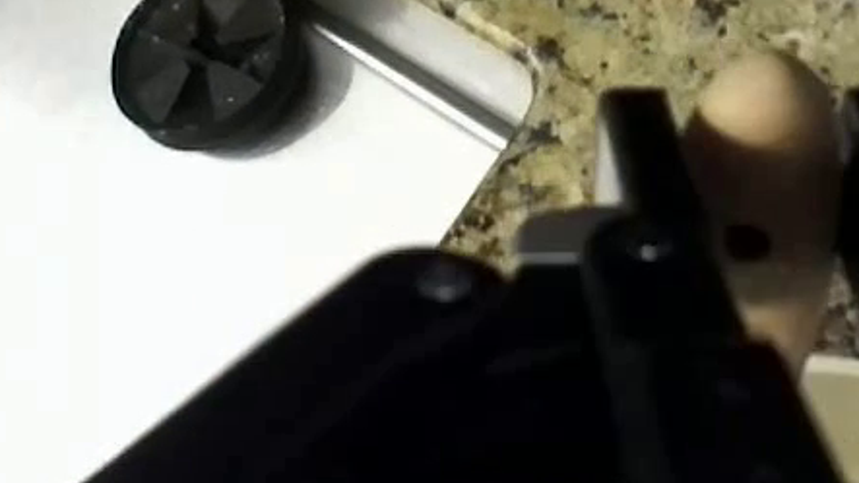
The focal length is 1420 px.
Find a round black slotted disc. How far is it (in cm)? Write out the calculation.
Position in the image: (214, 41)
Opposite edges: (113, 57), (305, 57)
Size in pixels = 305 - 113 = 192 px
Actual size ~ 8.5 cm
Depth = focal length * actual size / size in pixels = 1420 * 8.5 / 192 = 62.9 cm
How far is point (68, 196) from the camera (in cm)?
63.7
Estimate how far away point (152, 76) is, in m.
0.612
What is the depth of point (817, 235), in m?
0.165
